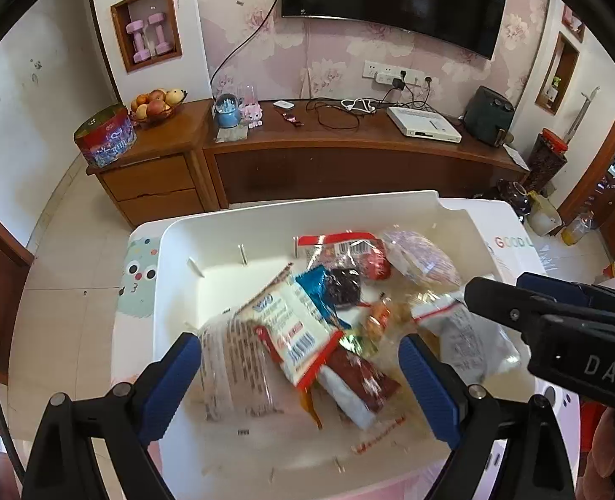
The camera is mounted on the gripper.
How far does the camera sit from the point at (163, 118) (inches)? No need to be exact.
33 inches
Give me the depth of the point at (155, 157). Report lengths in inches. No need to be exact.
30 inches
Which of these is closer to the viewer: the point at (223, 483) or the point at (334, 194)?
the point at (223, 483)
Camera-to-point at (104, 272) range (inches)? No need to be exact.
39 inches
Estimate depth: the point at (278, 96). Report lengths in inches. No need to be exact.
45 inches
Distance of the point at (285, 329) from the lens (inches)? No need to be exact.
7 inches
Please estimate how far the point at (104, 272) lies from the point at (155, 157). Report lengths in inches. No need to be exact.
27 inches
